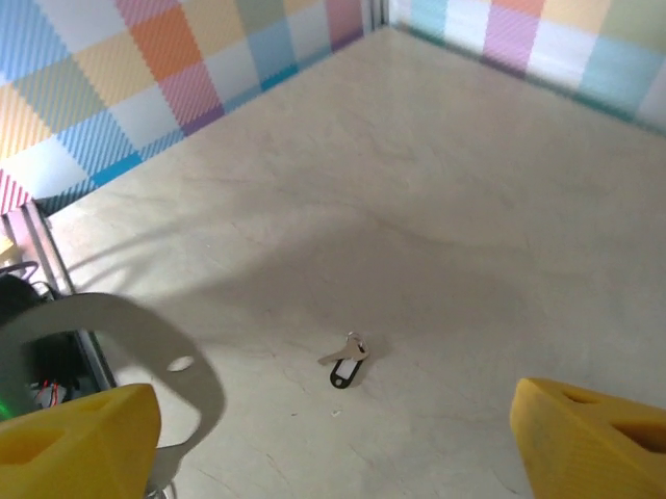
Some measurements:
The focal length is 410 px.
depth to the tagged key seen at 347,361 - 0.413 meters
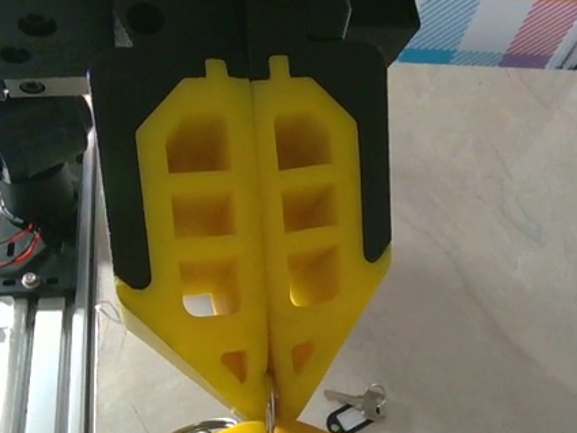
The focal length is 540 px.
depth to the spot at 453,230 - 0.580 meters
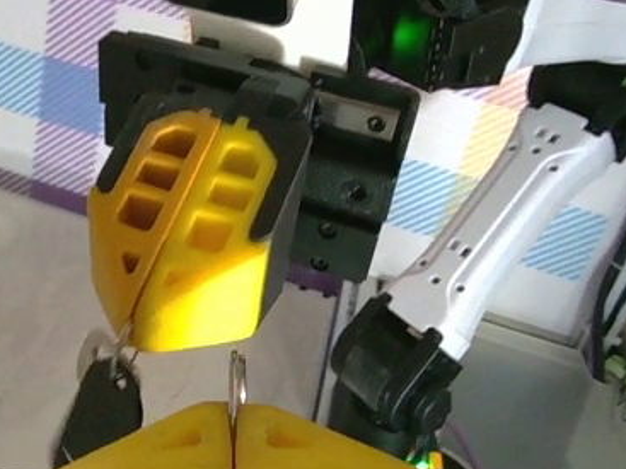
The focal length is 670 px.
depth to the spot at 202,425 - 0.084 meters
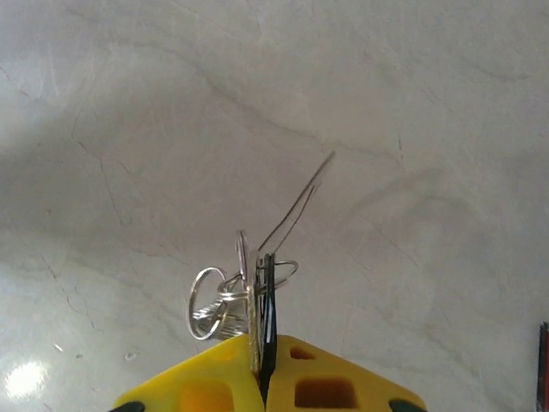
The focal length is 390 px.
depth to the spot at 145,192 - 0.321 meters
